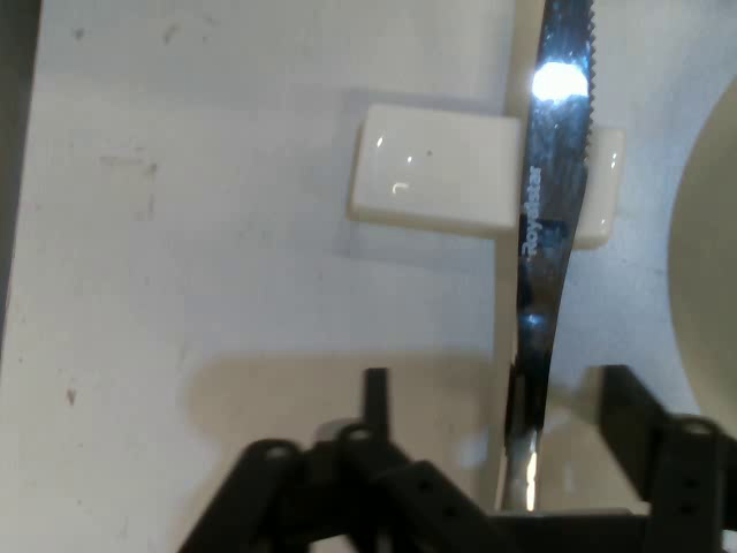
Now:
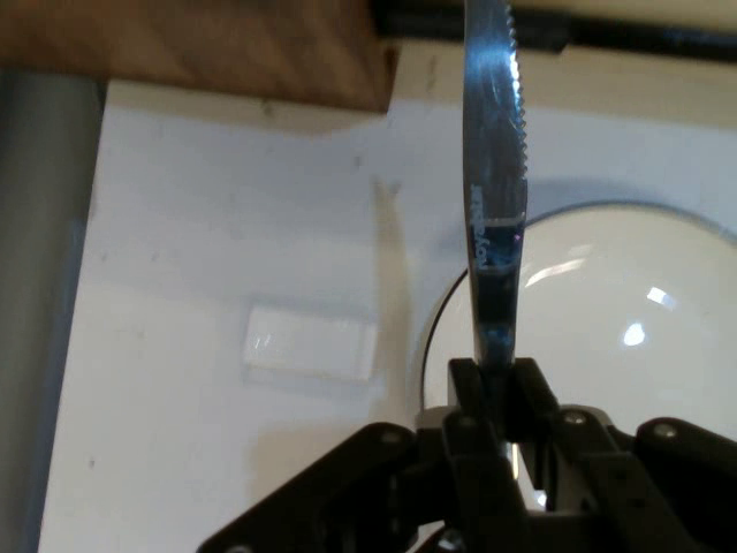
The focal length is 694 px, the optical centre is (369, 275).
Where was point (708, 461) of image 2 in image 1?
on the gripper
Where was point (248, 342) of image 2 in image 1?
[360, 177]
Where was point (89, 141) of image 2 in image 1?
out of view
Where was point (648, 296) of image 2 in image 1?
out of view
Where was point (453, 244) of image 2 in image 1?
out of view
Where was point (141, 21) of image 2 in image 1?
out of view
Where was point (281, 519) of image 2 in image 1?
on the gripper
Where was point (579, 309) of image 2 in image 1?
out of view
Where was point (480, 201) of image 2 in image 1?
moved
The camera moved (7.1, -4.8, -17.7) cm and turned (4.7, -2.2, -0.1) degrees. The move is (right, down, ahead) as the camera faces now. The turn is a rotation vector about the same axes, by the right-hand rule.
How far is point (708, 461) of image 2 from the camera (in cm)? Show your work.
Match in image 1: it moves with the camera, so can't triangulate
Estimated depth ≈ 12.4 cm
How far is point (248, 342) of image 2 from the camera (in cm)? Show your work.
Match in image 1: (360, 177)
Lens distortion: small
Corrected for the turn = (360, 177) rotated by (-4.7, 2.2, 0.1) degrees = (387, 235)
Disparity in x = 387 - 248 = 139 px
Pixels from centre = 387 - 369 = 18 px
Depth = (focal length · move right - pixels from centre · move ahead) / disparity = (694 · 7.1 - 18 · (-17.7)) / 139 = (4927.4 - (-318.6)) / 139 = 5246 / 139 = 37.7 cm
